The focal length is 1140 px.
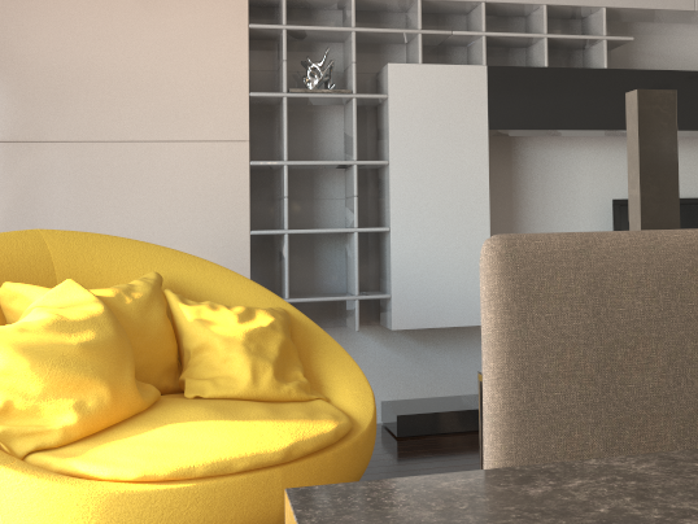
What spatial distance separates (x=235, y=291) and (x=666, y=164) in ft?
7.32

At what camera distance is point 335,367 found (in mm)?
4144

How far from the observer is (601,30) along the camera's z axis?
570 centimetres

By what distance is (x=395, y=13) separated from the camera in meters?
5.89

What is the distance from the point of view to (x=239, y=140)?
5461 mm

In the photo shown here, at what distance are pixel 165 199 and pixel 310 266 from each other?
0.83 metres

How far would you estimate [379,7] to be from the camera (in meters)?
5.77

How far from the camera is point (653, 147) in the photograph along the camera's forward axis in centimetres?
242

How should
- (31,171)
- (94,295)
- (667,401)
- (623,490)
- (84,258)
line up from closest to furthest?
1. (623,490)
2. (667,401)
3. (94,295)
4. (84,258)
5. (31,171)

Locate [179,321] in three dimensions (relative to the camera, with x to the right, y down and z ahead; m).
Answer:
(-0.54, 0.19, 3.98)

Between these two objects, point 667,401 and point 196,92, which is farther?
point 196,92

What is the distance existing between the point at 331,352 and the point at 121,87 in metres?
1.87

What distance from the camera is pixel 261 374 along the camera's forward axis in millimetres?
3855

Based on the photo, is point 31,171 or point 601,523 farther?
point 31,171

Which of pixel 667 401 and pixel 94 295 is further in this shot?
pixel 94 295

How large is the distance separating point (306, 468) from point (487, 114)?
2620 mm

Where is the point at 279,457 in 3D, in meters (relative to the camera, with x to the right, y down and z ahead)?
(-0.18, 0.54, 3.37)

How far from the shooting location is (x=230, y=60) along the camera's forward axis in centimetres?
545

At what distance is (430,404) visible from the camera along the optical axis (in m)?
5.77

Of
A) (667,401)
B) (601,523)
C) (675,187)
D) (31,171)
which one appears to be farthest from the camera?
(31,171)

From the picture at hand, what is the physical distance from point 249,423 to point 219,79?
2.34m

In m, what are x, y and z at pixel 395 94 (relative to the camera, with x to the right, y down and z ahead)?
(0.21, -0.81, 5.54)

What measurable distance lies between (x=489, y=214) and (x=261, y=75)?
1.33 metres
